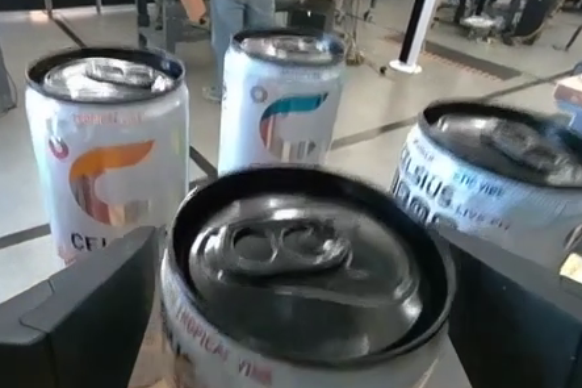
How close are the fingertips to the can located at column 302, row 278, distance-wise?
0.024 m.

